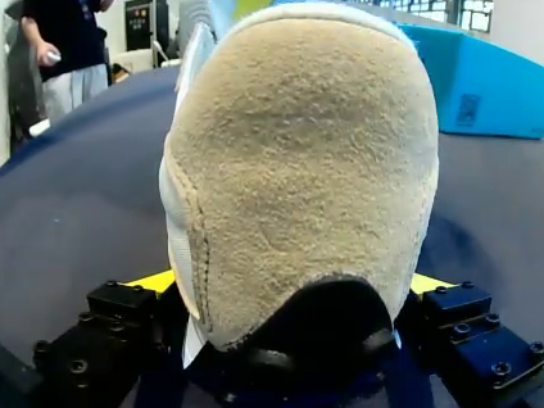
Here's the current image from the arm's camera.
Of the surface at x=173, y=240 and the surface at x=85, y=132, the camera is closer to the surface at x=173, y=240.
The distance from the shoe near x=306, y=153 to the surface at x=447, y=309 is 2.4 inches.
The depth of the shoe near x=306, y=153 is 2.2 inches.
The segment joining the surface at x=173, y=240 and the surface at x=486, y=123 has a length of 16.9 inches.
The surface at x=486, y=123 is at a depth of 11.6 inches.
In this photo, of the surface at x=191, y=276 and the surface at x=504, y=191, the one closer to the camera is the surface at x=191, y=276.
